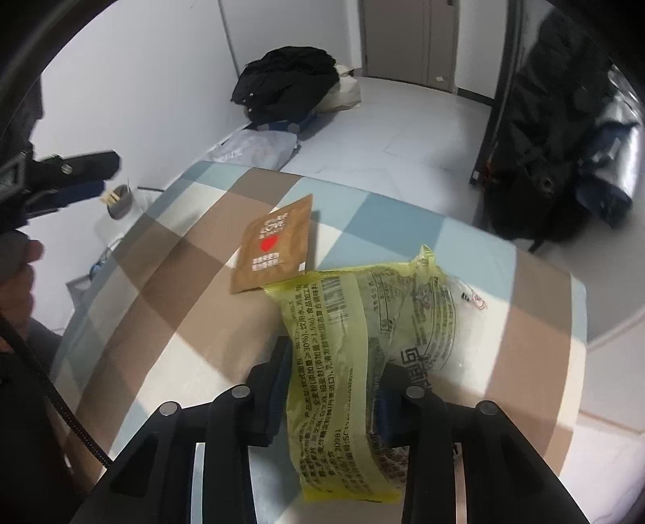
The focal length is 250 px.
[INFO] the crinkled yellow-green plastic food wrapper at x=363, y=331 depth (from camera): 10.9 centimeters
[INFO] pixel x=218, y=447 z-depth: 5.0 centimeters
[INFO] pixel x=360, y=335 → the crinkled yellow-green plastic food wrapper at x=363, y=331 length: 0.3 centimeters
[INFO] pixel x=259, y=407 → pixel x=349, y=483 length: 5.4 centimeters
[INFO] pixel x=349, y=483 distance to camera: 7.9 centimeters
[INFO] depth to pixel x=525, y=390: 10.1 centimeters
